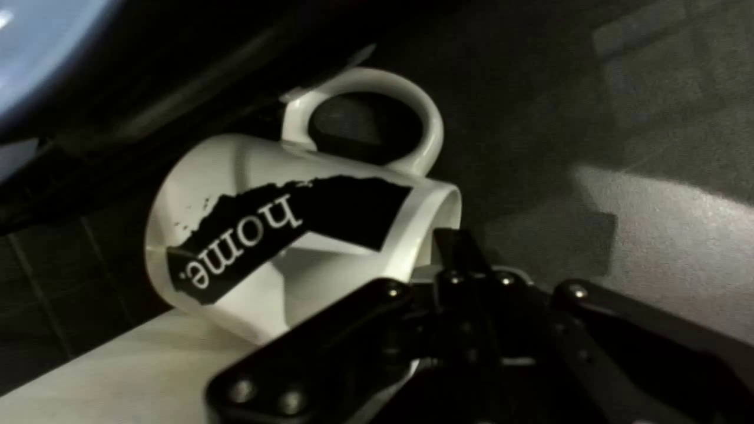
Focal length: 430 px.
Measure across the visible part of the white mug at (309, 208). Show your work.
Real size ≈ 13.5 cm
Edges: (153, 285), (440, 145)
Apparent size = √((440 − 153)² + (285 − 145)²) = 319 px
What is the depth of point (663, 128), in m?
0.17
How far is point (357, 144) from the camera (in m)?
0.22
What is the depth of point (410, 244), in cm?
14.2
